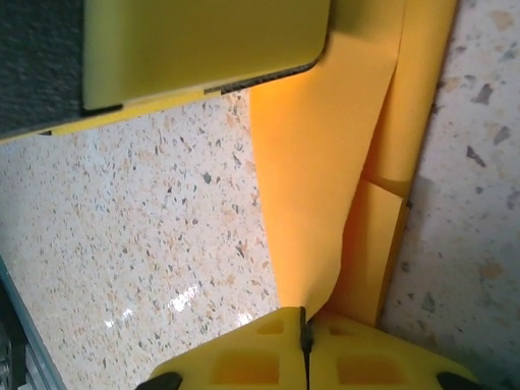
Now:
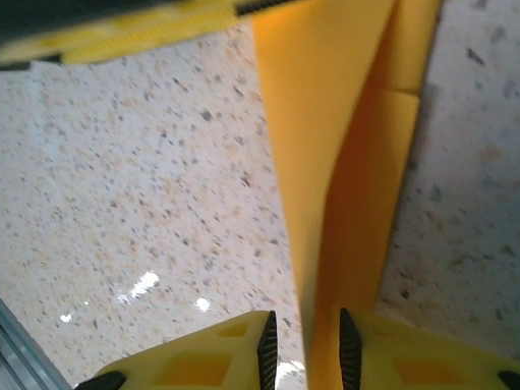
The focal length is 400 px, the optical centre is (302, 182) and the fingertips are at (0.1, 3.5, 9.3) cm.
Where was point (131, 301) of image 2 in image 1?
[135, 349]
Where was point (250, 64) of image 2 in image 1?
[248, 132]
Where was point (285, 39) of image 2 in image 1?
[279, 111]
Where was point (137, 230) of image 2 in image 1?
[143, 280]
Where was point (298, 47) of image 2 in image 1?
[291, 122]
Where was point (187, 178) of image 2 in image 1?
[188, 237]
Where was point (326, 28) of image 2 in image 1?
[319, 103]
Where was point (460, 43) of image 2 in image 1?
[458, 139]
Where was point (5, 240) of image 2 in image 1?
[38, 265]
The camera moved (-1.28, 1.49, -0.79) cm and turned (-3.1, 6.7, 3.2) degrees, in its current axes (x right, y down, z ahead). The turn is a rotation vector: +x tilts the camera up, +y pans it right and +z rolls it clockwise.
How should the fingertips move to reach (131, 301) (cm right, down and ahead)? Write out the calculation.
Same point in image 1: (135, 349)
Lens distortion: small
With the camera's turn undone = (135, 349) rotated by (3.1, -6.7, -3.2) degrees = (91, 343)
Disparity in y = 343 - 301 = 42 px
Pixels from centre = 343 - 182 = 161 px
Depth = (focal length * move down - pixels from centre * move ahead) / disparity = (400 * 1.49 - 161 * (-0.79)) / 42 = (596 - (-127.19)) / 42 = 723.19 / 42 = 17.2 cm
Right of the camera = (x - centre x) * depth / focal length = (131 - 302) * 17.2 / 400 = -7.4 cm
Down from the camera = (y - centre y) * depth / focal length = (301 - 182) * 17.2 / 400 = 5.1 cm
From the fingertips = (right, down, depth) - fingertips = (-7.4, 5.1, 17.2) - (0.1, 3.5, 9.3) = (-7.5, 1.6, 7.9) cm
Between the fingers? no
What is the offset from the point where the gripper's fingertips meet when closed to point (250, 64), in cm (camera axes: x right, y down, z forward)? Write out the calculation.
Same point in image 1: (248, 132)
Lens distortion: small
With the camera's turn undone = (248, 132) rotated by (3.1, -6.7, -3.2) degrees = (195, 113)
Disparity in x = 195 - 250 = -55 px
Pixels from centre = 195 - 302 = -107 px
Depth = (focal length * move right - pixels from centre * move ahead) / disparity = (400 * (-1.28) - (-107) * (-0.79)) / (-55) = (-512 - 84.53) / (-55) = -596.53 / (-55) = 10.8 cm
Right of the camera = (x - centre x) * depth / focal length = (250 - 302) * 10.8 / 400 = -1.4 cm
Down from the camera = (y - centre y) * depth / focal length = (64 - 182) * 10.8 / 400 = -3.2 cm
From the fingertips = (right, down, depth) - fingertips = (-1.4, -3.2, 10.8) - (0.1, 3.5, 9.3) = (-1.5, -6.7, 1.5) cm
Between the fingers? no
